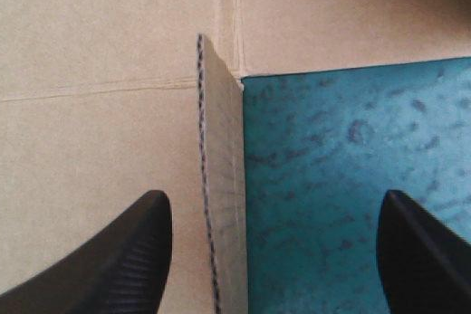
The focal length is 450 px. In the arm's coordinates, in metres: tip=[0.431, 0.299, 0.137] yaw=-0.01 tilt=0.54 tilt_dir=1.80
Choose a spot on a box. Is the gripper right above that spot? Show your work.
Box: at (106, 105)
Spot straight below the gripper: (287, 210)
Offset right in the picture ≈ -0.077 m
Offset up in the picture ≈ 0.041 m
Picture right, in the arm's axes = (cos(yaw), sin(yaw)) = (cos(-0.01), sin(-0.01)) = (1.000, -0.010)
Picture up, in the arm's axes = (-sin(yaw), cos(yaw)) = (0.010, 1.000)
Move = offset right · picture right + offset up · picture up = -0.077 · (1.000, -0.010) + 0.041 · (0.010, 1.000) = (-0.077, 0.042) m
New position = tip + move = (0.431, 0.299) + (-0.077, 0.042) = (0.354, 0.341) m
Length of the move = √((-0.077)² + 0.042²) = 0.088 m
Lined up (within 0.02 m)? 0.088 ≥ 0.02, so no
